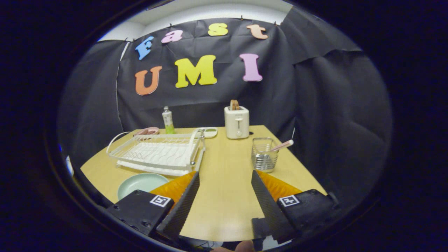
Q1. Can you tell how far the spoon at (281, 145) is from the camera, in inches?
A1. 11.3in.

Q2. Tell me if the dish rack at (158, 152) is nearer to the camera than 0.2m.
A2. No.

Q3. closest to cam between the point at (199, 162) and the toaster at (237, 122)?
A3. The point at (199, 162).

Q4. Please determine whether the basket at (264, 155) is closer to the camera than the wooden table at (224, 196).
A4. No.

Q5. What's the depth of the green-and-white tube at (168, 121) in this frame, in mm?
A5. 644mm.

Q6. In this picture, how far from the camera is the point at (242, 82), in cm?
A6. 81.7cm.

